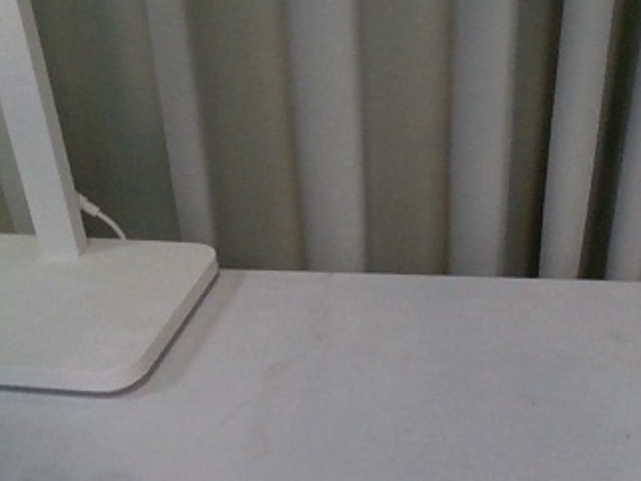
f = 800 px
**Camera distance of the spot at column 421, row 415?**
0.391 m

**which is deeper the spot at column 123, row 363 or the spot at column 87, row 49**
the spot at column 87, row 49

**how about the spot at column 91, row 321, is it farther than 0.99 m from the camera
Answer yes or no.**
no

**If you measured from the camera, would the spot at column 313, row 323 or the spot at column 19, row 477 be closer?**
the spot at column 19, row 477

